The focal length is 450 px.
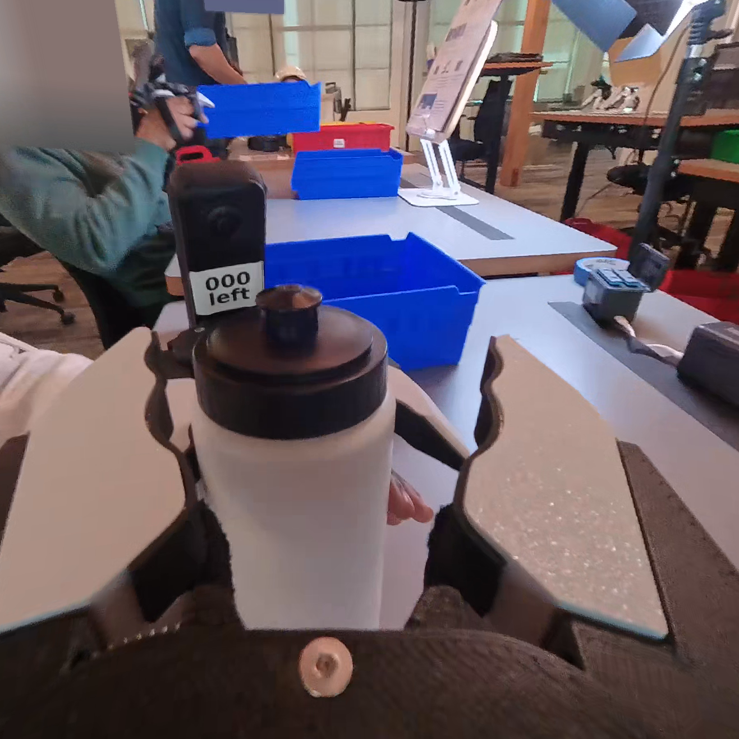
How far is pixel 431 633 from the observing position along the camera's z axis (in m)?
0.056

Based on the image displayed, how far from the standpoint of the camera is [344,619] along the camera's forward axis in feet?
0.583

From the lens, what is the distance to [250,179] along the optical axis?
0.203 m

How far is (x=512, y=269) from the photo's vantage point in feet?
2.550

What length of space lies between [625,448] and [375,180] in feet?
3.914

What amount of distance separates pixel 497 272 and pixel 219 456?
0.713m

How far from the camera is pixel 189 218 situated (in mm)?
201

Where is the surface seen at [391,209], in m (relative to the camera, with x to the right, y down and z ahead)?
(0.047, -0.382, 1.070)

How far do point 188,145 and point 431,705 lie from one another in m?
1.079

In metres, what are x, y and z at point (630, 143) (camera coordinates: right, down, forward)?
(1.201, -1.060, 2.210)

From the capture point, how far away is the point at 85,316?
229.5cm

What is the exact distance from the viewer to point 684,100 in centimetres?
78.4

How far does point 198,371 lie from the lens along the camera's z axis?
0.135 m

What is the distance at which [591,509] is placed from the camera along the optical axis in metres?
0.078

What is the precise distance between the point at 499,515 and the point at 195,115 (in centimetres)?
108.5

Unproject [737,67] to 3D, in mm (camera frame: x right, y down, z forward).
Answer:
(2202, -1843, 2926)

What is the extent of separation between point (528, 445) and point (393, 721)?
0.178ft
